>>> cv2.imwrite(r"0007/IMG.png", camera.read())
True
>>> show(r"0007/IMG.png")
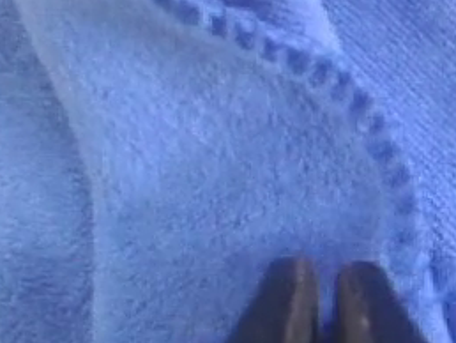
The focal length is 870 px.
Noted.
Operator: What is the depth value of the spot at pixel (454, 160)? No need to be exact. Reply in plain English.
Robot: Roughly 12 cm.
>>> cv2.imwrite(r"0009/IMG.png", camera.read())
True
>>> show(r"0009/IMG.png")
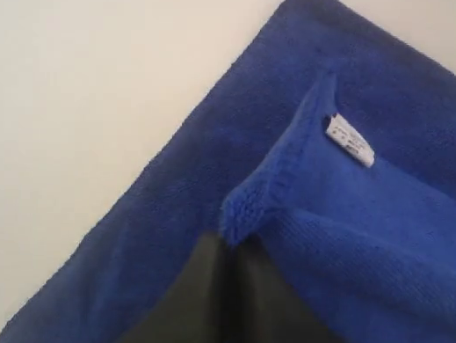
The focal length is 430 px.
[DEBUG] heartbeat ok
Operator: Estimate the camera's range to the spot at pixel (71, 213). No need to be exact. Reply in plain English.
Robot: 26 cm or so.
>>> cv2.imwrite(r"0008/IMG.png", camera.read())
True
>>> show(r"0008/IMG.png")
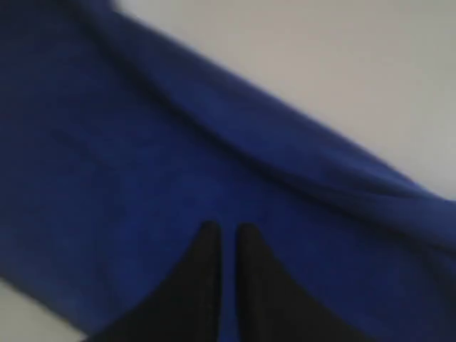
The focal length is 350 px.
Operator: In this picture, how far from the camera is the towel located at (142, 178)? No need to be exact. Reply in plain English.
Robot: It's 25 cm away.
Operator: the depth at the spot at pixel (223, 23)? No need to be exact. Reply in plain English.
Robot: 28 cm.
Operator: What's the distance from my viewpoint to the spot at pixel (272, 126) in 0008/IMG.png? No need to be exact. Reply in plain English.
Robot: About 24 cm from the camera.
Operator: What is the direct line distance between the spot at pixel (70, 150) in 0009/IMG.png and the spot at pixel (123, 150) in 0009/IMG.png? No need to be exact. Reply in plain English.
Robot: Close to 4 cm.
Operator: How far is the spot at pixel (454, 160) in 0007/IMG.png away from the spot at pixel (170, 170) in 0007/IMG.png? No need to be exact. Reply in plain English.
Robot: 4 cm
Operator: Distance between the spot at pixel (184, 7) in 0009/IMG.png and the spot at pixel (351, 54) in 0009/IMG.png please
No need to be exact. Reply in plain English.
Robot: Estimated: 11 cm.
